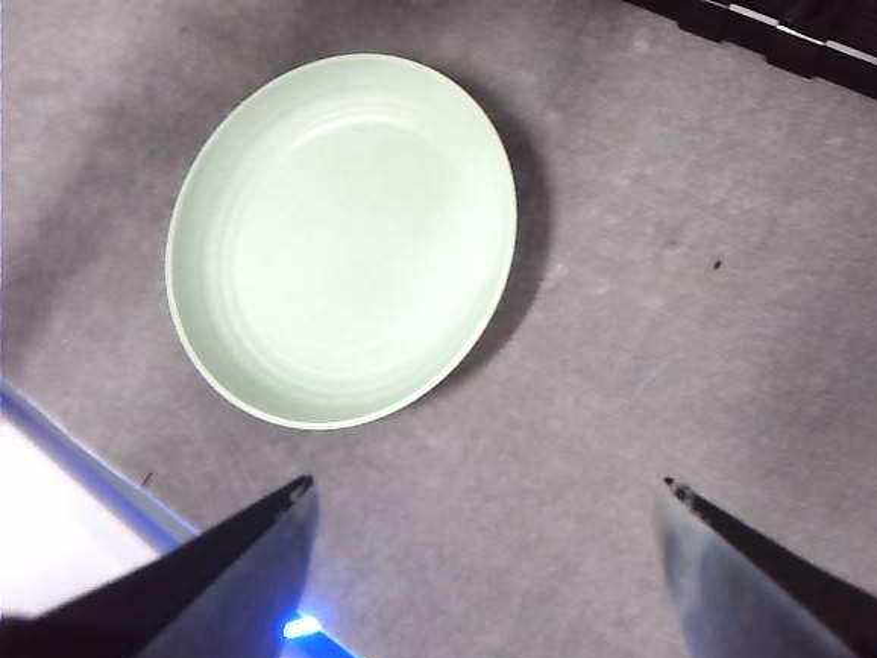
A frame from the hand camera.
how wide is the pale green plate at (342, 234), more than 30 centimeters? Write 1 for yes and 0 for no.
0
